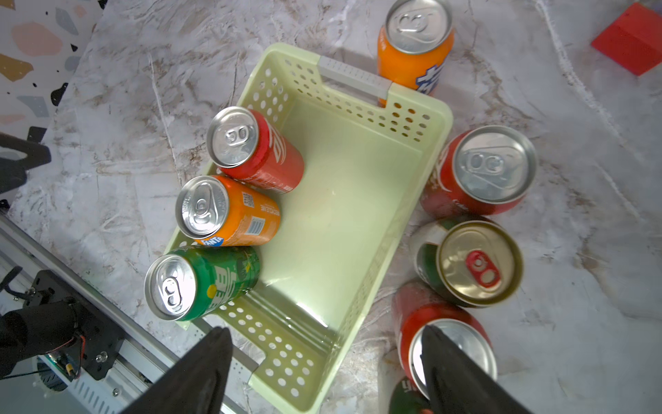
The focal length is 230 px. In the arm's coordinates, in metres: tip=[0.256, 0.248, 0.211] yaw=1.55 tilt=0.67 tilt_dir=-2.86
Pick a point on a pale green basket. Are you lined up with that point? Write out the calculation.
Pale green basket: at (369, 148)
Going straight down, the gripper lands at: (363, 280)
Error right in the image ≈ 0.010 m
Error up in the image ≈ 0.154 m
Image right, in the arm's axes = (cos(yaw), sin(yaw)) = (cos(1.55), sin(1.55)) = (0.021, 1.000)
Image up, in the arm's axes = (-sin(yaw), cos(yaw)) = (-1.000, 0.021)
Move = error right · image right + error up · image up = 0.010 · (0.021, 1.000) + 0.154 · (-1.000, 0.021) = (-0.154, 0.013) m
Goal = tip + move = (0.256, 0.248) + (-0.154, 0.013) = (0.102, 0.261) m
Distance to move = √((-0.154)² + 0.013²) = 0.155 m
Lined up (within 0.02 m)? 0.155 ≥ 0.02, so no
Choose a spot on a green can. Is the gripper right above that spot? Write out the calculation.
Green can: at (196, 278)
Going straight down, the gripper lands at: (363, 280)
Error right in the image ≈ -0.135 m
Error up in the image ≈ 0.010 m
Image right, in the arm's axes = (cos(yaw), sin(yaw)) = (cos(1.55), sin(1.55)) = (0.021, 1.000)
Image up, in the arm's axes = (-sin(yaw), cos(yaw)) = (-1.000, 0.021)
Move = error right · image right + error up · image up = -0.135 · (0.021, 1.000) + 0.010 · (-1.000, 0.021) = (-0.013, -0.135) m
Goal = tip + move = (0.256, 0.248) + (-0.013, -0.135) = (0.243, 0.113) m
Distance to move = √((-0.013)² + (-0.135)²) = 0.136 m
Lined up (within 0.02 m)? 0.136 ≥ 0.02, so no
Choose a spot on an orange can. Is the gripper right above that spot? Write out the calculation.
Orange can: at (224, 213)
Going straight down, the gripper lands at: (363, 280)
Error right in the image ≈ -0.111 m
Error up in the image ≈ 0.062 m
Image right, in the arm's axes = (cos(yaw), sin(yaw)) = (cos(1.55), sin(1.55)) = (0.021, 1.000)
Image up, in the arm's axes = (-sin(yaw), cos(yaw)) = (-1.000, 0.021)
Move = error right · image right + error up · image up = -0.111 · (0.021, 1.000) + 0.062 · (-1.000, 0.021) = (-0.064, -0.110) m
Goal = tip + move = (0.256, 0.248) + (-0.064, -0.110) = (0.192, 0.138) m
Distance to move = √((-0.064)² + (-0.110)²) = 0.127 m
Lined up (within 0.02 m)? 0.127 ≥ 0.02, so no
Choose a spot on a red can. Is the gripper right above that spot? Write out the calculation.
Red can: at (253, 154)
Going straight down, the gripper lands at: (363, 280)
Error right in the image ≈ -0.085 m
Error up in the image ≈ 0.110 m
Image right, in the arm's axes = (cos(yaw), sin(yaw)) = (cos(1.55), sin(1.55)) = (0.021, 1.000)
Image up, in the arm's axes = (-sin(yaw), cos(yaw)) = (-1.000, 0.021)
Move = error right · image right + error up · image up = -0.085 · (0.021, 1.000) + 0.110 · (-1.000, 0.021) = (-0.112, -0.083) m
Goal = tip + move = (0.256, 0.248) + (-0.112, -0.083) = (0.144, 0.165) m
Distance to move = √((-0.112)² + (-0.083)²) = 0.139 m
Lined up (within 0.02 m)? 0.139 ≥ 0.02, so no
